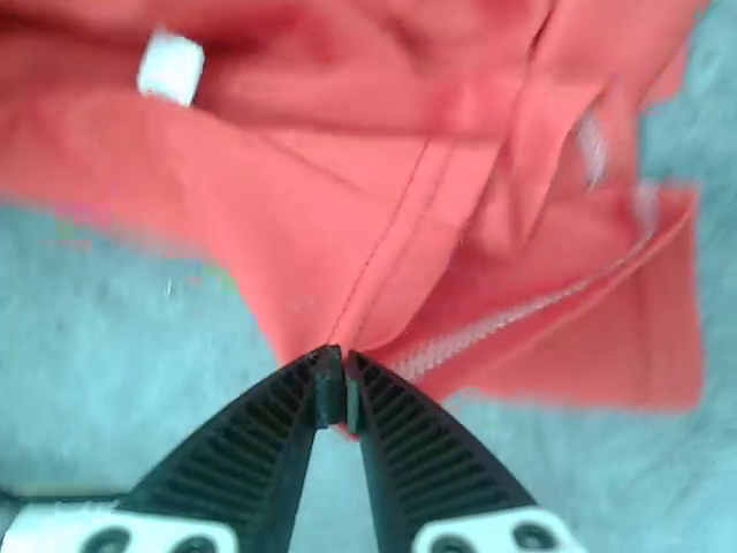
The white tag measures 18 millimeters across.
